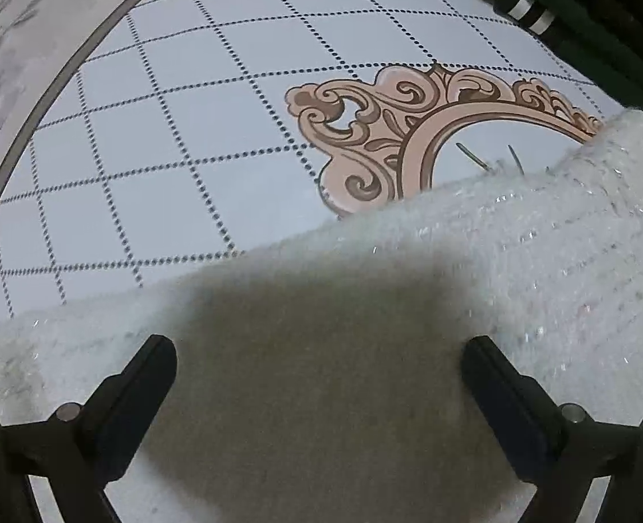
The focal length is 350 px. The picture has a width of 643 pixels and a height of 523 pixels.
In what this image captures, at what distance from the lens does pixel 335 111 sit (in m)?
0.195

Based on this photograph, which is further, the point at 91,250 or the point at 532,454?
the point at 91,250

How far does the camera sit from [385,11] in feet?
0.685

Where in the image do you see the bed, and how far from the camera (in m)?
[211,134], 0.194 m

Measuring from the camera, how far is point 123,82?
0.662ft

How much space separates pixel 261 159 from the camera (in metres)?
0.191

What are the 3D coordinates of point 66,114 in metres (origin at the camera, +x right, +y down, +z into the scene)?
(-0.196, -0.110, 0.199)

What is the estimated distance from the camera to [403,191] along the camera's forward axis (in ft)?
0.612

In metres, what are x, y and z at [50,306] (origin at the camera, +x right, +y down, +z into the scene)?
(-0.175, 0.032, 0.177)

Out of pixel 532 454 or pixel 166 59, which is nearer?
pixel 532 454

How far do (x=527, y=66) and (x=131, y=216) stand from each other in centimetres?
29.5

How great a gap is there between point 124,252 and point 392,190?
158mm

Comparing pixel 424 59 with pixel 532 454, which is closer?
pixel 532 454

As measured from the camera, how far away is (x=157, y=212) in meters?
0.187

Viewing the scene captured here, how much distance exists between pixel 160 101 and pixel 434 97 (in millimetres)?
180

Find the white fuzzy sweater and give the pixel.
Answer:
[515, 283]

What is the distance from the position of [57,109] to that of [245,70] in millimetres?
160

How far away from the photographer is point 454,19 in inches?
8.19

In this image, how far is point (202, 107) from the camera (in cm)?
19.7
